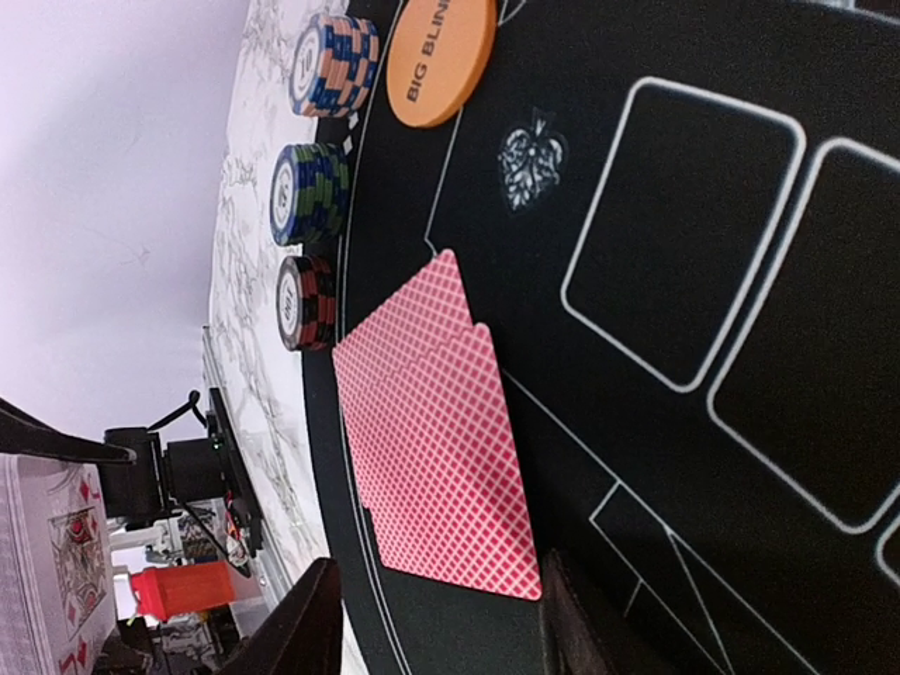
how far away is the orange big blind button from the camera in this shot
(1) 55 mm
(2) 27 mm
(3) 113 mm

3

